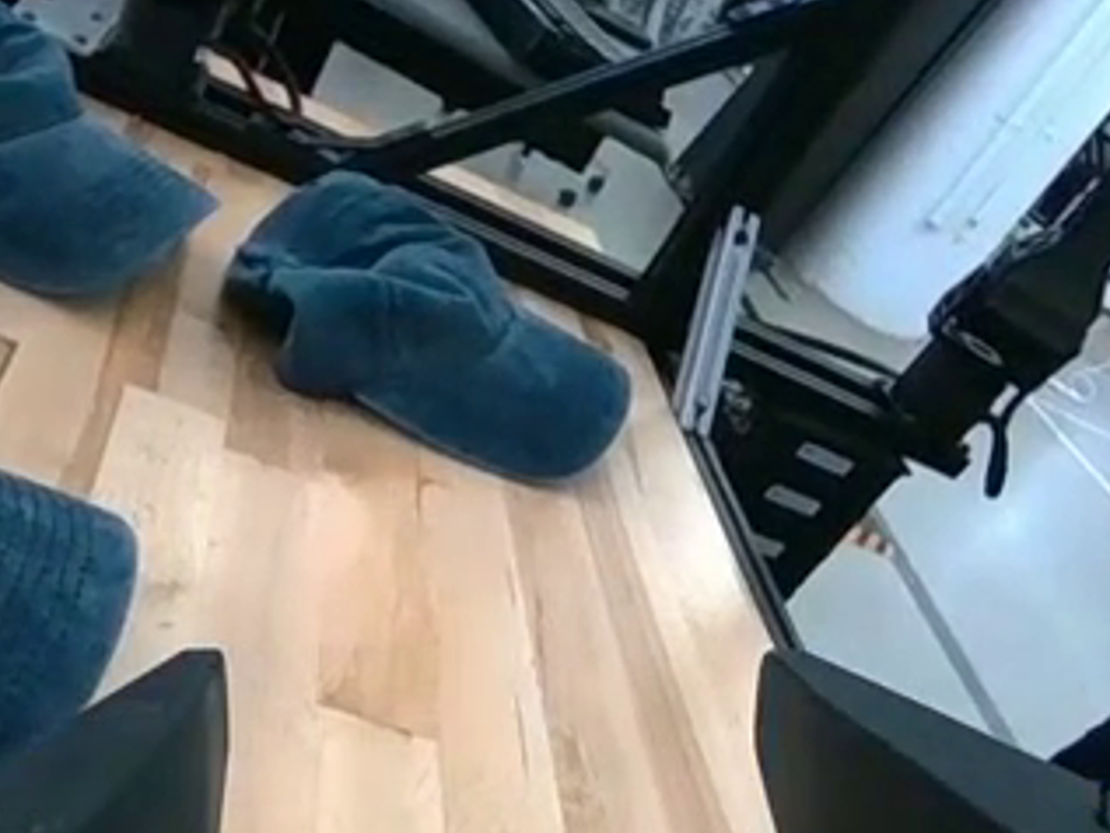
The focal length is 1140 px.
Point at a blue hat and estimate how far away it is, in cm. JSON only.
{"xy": [411, 341], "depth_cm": 52.1}
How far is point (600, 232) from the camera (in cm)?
94.6
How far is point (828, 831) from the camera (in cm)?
9.2
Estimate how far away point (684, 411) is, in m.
0.71
